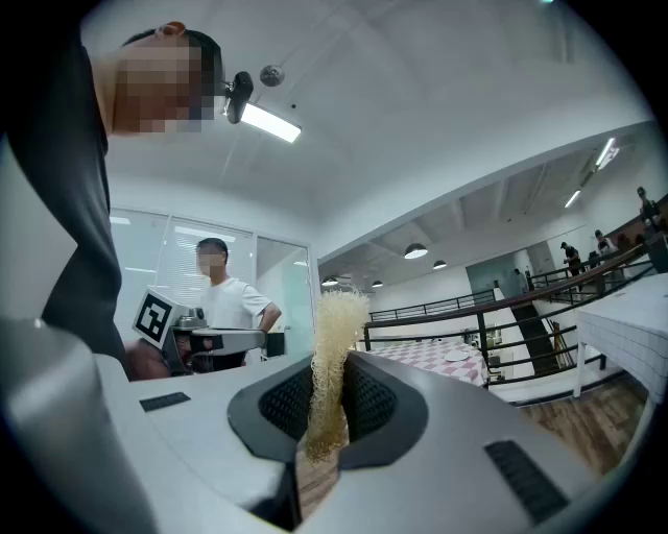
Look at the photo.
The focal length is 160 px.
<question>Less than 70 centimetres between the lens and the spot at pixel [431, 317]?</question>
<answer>Nope</answer>
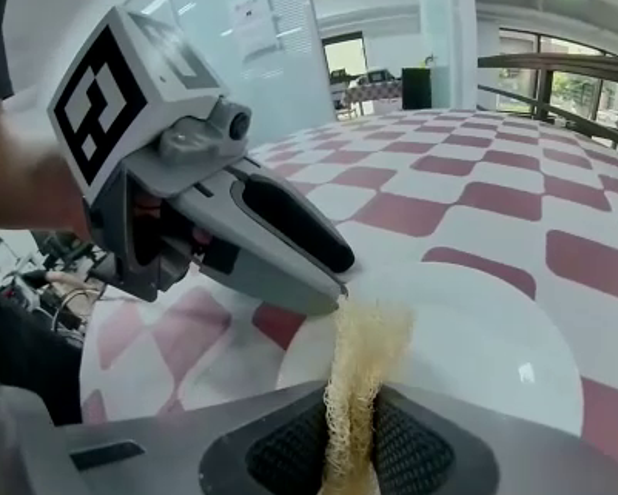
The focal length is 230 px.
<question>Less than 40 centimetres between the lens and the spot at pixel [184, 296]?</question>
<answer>Yep</answer>
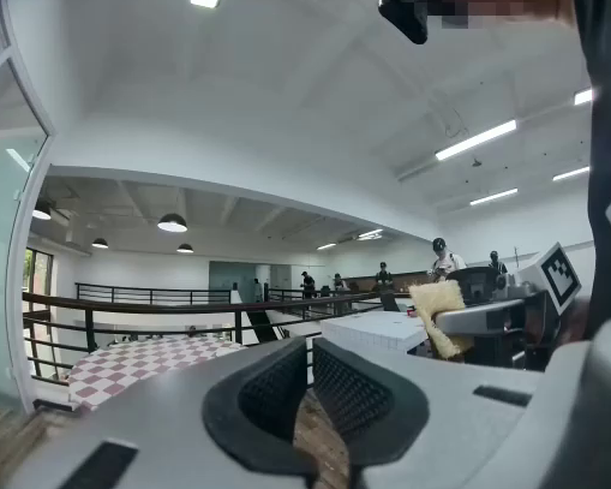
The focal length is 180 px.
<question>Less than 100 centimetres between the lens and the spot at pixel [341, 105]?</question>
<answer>Nope</answer>
